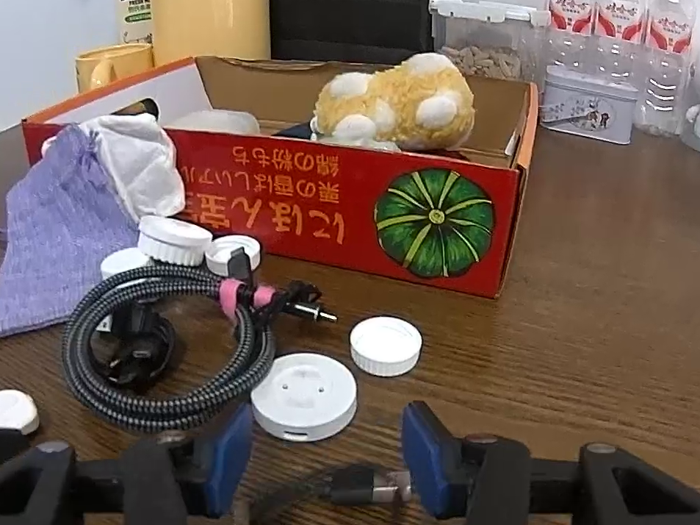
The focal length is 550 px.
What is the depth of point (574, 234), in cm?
33.6
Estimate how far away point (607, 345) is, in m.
0.238
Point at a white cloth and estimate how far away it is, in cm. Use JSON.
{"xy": [136, 152], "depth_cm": 28.7}
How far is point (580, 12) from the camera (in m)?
0.531
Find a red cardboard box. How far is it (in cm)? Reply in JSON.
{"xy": [427, 219], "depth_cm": 25.9}
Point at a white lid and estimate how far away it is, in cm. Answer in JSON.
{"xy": [304, 401], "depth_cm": 20.0}
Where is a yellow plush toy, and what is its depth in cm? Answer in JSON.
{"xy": [419, 106], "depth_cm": 31.3}
